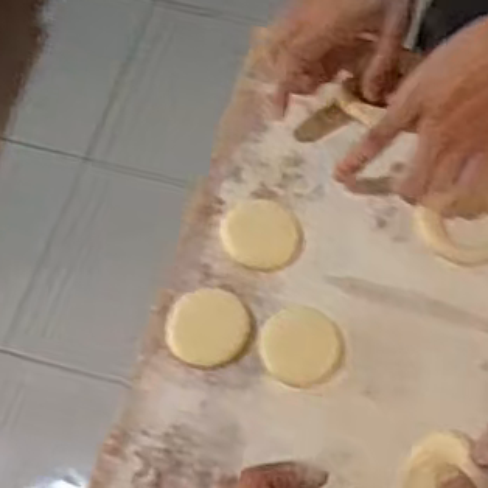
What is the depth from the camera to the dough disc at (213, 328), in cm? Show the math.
Edge pixels: (164, 328), (252, 328)
Physical size across the view ≈ 6.0 cm
Size in pixels = 252 − 164 = 88 px
Focal length ≈ 900 px
Distance = focal length × physical size ÷ size in pixels = 900 × 6.0 ÷ 88 = 61.4 cm
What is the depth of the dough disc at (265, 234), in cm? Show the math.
Edge pixels: (219, 234), (302, 234)
Physical size across the view ≈ 5.9 cm
Size in pixels = 302 − 219 = 83 px
Distance = focal length × physical size ÷ size in pixels = 900 × 5.9 ÷ 83 = 64.0 cm
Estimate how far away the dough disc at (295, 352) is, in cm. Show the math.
Edge pixels: (257, 347), (343, 348)
Physical size across the view ≈ 5.8 cm
Size in pixels = √((343 − 257)² + (348 − 347)²) = 86 px
Distance = focal length × physical size ÷ size in pixels = 900 × 5.8 ÷ 86 = 60.7 cm
